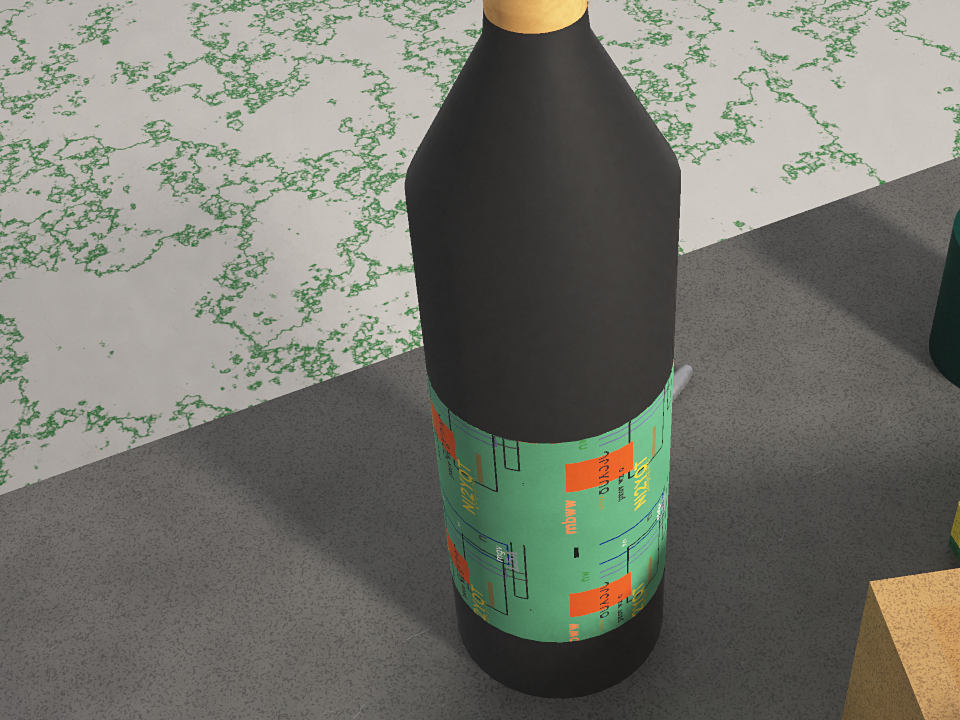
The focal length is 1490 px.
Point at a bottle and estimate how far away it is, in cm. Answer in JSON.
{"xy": [549, 349], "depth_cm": 46.7}
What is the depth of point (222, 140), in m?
2.196
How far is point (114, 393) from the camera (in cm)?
183.4
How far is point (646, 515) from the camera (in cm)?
54.8
